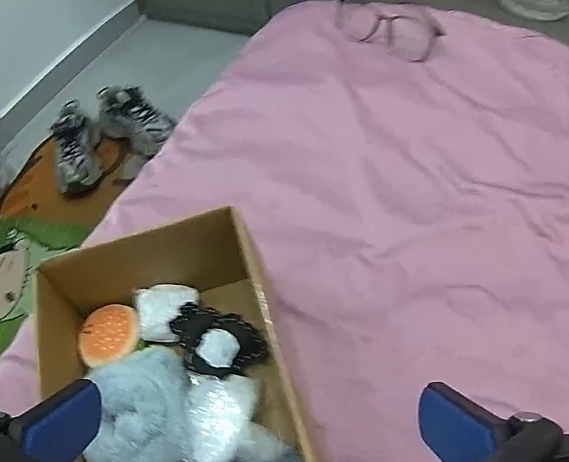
Prompt: If you measured from the camera, would point (394, 212) or point (501, 434) be closer? Tell me briefly.
Response: Out of point (394, 212) and point (501, 434), closest to the camera is point (501, 434).

Prompt: Check: point (60, 259) nearer than 70 cm to camera?
Response: Yes

Prompt: I'd like the distance from the camera to point (61, 135). Tell me briefly.
Response: From the lens, point (61, 135) is about 110.9 cm away.

Prompt: Guess how far point (341, 440) is from the lens. Tell me briefly.
Response: Point (341, 440) lies at roughly 34.0 cm from the camera.

Prompt: As seen in the photo, which lies farther from the camera: point (192, 7) or point (526, 317)? Tell me briefly.
Response: Between point (192, 7) and point (526, 317), the object deeper in the scene is point (192, 7).

Prompt: What is the distance between point (60, 259) and point (394, 212), measured point to point? Tell me briefly.
Response: The segment joining point (60, 259) and point (394, 212) has a length of 27.8 cm.

Prompt: How far does point (501, 434) sit from point (526, 317)? Tell me briefly.
Response: The distance of point (526, 317) from point (501, 434) is about 31.6 cm.

Prompt: I want to know how far point (61, 135) is from point (192, 7). Tell me briefly.
Response: A straight line from point (61, 135) to point (192, 7) would be 66.5 cm long.

